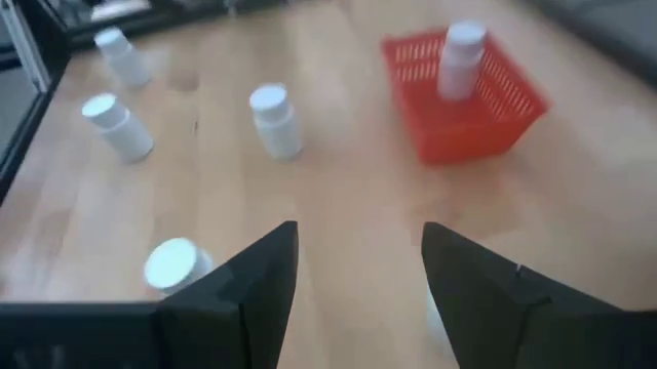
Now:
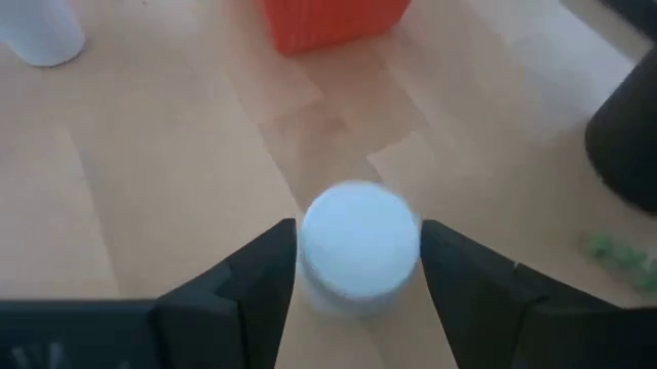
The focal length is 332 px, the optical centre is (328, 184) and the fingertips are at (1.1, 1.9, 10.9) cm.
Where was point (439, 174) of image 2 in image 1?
[535, 260]
